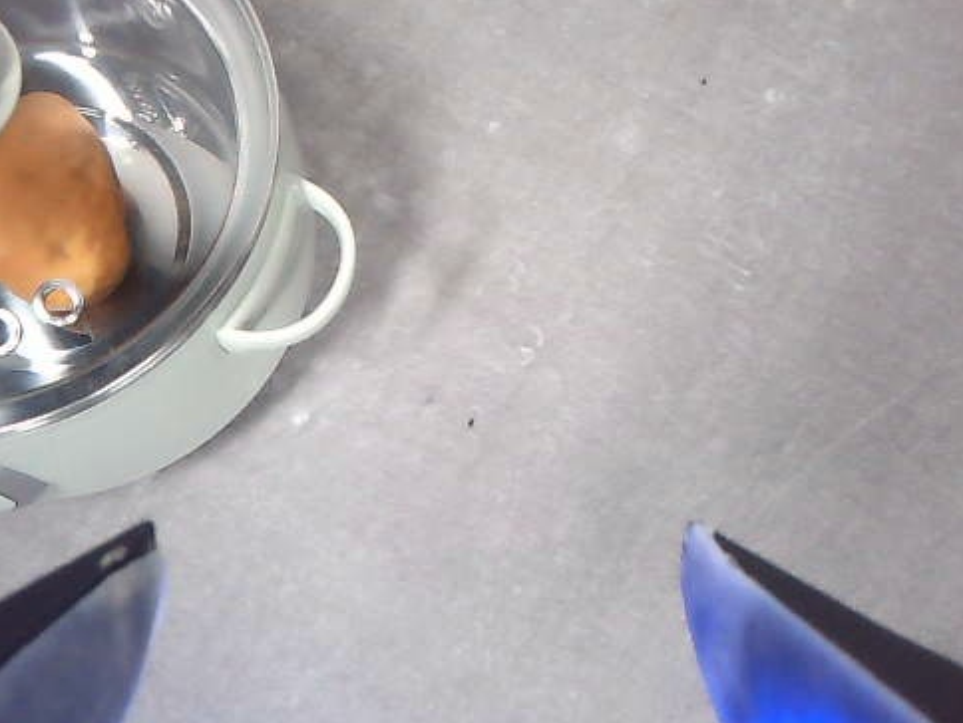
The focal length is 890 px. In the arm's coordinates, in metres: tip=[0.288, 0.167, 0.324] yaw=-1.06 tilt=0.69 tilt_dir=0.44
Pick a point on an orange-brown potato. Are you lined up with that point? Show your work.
Orange-brown potato: pixel (44, 204)
Going straight down, the gripper lands at: (376, 628)
Gap right in the image ≈ -0.141 m
Gap up in the image ≈ 0.158 m
Image right, in the arm's axes = (cos(yaw), sin(yaw)) = (cos(-1.06), sin(-1.06)) = (0.489, -0.872)
Image up, in the arm's axes = (-sin(yaw), cos(yaw)) = (0.872, 0.489)
Move = gap right × image right + gap up × image up = -0.141 × (0.489, -0.872) + 0.158 × (0.872, 0.489) = (0.069, 0.200) m
New position = tip + move = (0.288, 0.167) + (0.069, 0.200) = (0.357, 0.367) m
Distance to move = √(0.069² + 0.200²) = 0.212 m
Lined up (within 0.02 m)? 0.212 ≥ 0.02, so no
